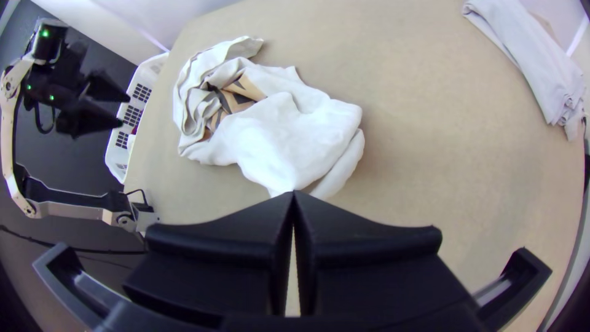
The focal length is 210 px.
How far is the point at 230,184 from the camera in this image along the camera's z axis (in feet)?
1.174

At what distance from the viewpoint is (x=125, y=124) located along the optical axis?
843 mm

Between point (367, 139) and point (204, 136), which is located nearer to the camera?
point (367, 139)

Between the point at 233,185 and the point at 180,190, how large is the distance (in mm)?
162

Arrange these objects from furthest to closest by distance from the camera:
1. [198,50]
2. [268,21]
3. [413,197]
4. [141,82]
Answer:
[141,82] > [198,50] > [268,21] > [413,197]

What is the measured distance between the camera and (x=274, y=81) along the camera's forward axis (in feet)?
1.095

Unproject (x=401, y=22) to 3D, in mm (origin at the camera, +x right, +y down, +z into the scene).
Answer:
(190, -213, 301)

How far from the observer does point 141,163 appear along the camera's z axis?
0.538 meters

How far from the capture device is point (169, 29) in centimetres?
81.8

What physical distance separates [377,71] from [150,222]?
0.600 metres

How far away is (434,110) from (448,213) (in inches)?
5.59

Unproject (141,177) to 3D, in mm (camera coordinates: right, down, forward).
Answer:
(-479, 113, 521)

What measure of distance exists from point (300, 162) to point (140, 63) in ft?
5.545

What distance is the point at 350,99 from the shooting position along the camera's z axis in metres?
0.306

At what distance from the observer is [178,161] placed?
44.3 cm

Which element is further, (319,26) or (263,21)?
(263,21)

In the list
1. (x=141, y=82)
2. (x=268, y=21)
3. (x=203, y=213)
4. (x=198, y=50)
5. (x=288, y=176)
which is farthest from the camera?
(x=141, y=82)

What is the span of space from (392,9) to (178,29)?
96.3cm

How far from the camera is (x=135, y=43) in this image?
3.077 ft

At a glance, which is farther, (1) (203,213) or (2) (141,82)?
(2) (141,82)

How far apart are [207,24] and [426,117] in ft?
2.220

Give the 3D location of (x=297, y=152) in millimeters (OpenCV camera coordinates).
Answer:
(2, 12, 209)

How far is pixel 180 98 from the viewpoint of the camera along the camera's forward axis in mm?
382
